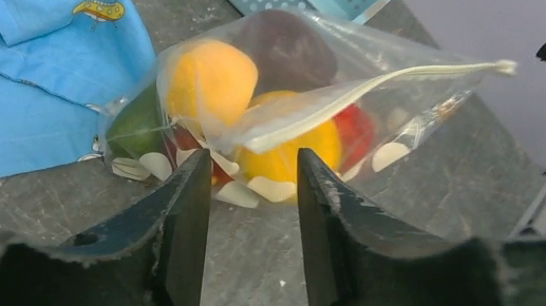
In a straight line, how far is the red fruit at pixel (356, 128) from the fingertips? 14.7 cm.
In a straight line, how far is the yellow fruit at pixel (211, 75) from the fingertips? 10.3 cm.
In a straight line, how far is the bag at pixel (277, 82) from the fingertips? 14.1 cm.
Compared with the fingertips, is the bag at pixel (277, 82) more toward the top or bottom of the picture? Top.
